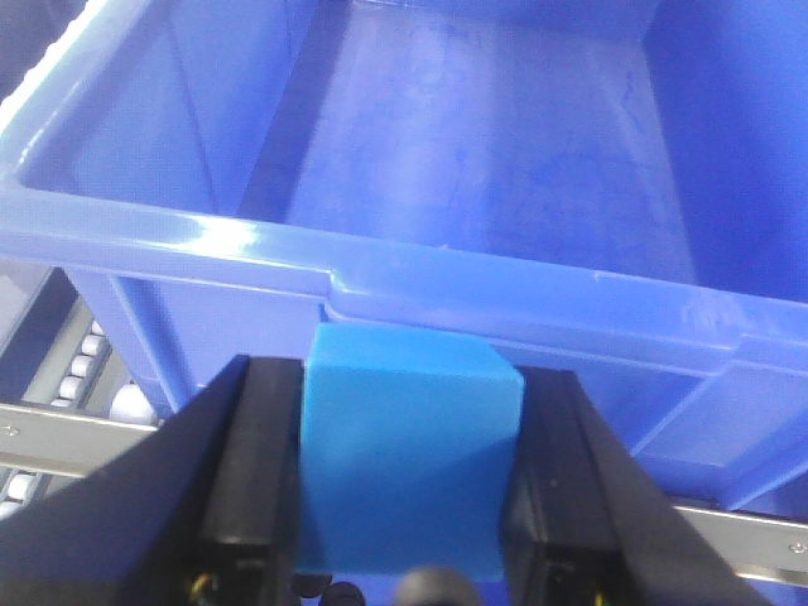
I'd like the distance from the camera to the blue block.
3.8 inches
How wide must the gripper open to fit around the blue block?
1.3 inches
